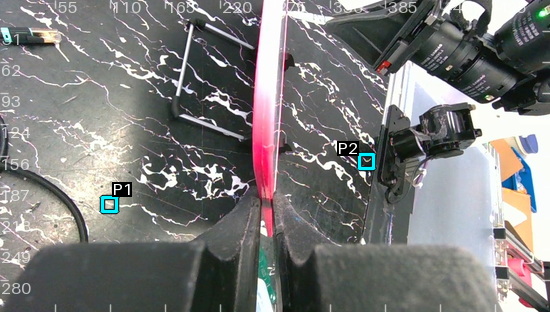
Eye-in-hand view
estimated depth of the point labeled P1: 27.8 centimeters
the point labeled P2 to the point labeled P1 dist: 42.6 centimeters
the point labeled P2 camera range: 52.7 centimeters
